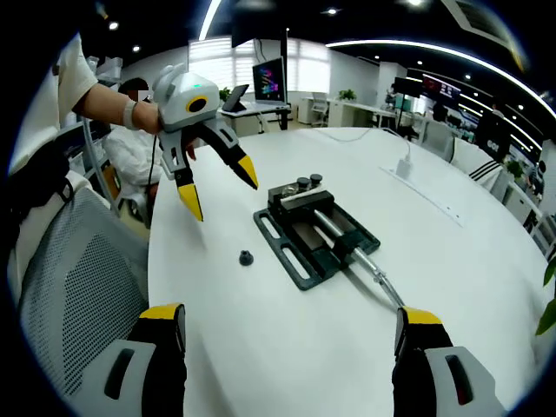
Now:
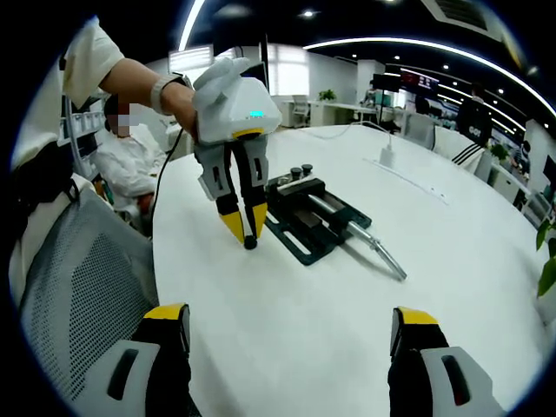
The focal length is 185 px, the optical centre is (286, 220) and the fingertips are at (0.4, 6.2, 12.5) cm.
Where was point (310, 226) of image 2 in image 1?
[312, 248]
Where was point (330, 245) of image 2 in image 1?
[331, 270]
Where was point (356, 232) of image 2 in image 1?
[361, 260]
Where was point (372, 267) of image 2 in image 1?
[373, 298]
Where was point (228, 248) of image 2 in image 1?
[224, 262]
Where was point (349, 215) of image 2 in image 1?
[356, 241]
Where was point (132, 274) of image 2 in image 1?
[128, 277]
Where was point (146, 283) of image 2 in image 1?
[142, 286]
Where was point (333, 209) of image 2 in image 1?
[339, 231]
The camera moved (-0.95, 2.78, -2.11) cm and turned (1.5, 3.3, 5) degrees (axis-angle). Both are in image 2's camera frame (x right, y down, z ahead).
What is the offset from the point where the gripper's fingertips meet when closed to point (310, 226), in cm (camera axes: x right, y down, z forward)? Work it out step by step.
Same point in image 1: (312, 248)
Lens distortion: small
Corrected for the turn = (312, 248) rotated by (-1.5, -3.3, -5) degrees = (304, 251)
Shift in y = 251 - 226 = 25 px
Pixels from centre = 251 - 220 = 31 px
Depth = (focal length * move down - pixels from centre * move ahead) / shift = (185 * 2.78 - 31 * (-2.11)) / 25 = (514.3 - (-65.41)) / 25 = 579.71 / 25 = 23.2 cm
Right of the camera = (x - centre x) * depth / focal length = (310 - 286) * 23.2 / 185 = 3.0 cm
Down from the camera = (y - centre y) * depth / focal length = (226 - 220) * 23.2 / 185 = 0.8 cm
Offset = (right, down, depth) - fingertips = (3.0, 0.8, 23.2) - (0.4, 6.2, 12.5) = (2.6, -5.4, 10.7) cm
Between the fingers? no
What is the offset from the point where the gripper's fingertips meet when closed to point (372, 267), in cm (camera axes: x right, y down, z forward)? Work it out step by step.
Same point in image 1: (373, 298)
Lens distortion: too large to triangulate
Depth ≈ 20.8 cm
Right of the camera ≈ 10.7 cm
Down from the camera ≈ 5.8 cm
Offset = (right, down, depth) - fingertips = (10.7, 5.8, 20.8) - (0.4, 6.2, 12.5) = (10.3, -0.4, 8.3) cm
Between the fingers? no
